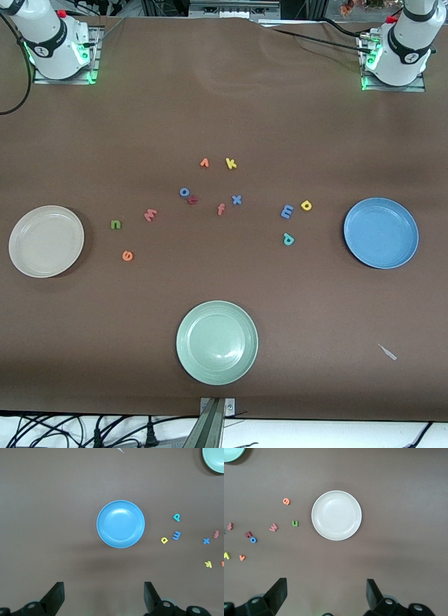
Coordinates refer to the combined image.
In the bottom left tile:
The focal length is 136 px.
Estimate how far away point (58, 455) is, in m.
0.53
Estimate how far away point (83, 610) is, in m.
0.64
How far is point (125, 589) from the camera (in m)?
0.63
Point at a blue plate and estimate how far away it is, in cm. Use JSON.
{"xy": [121, 523], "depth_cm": 57.3}
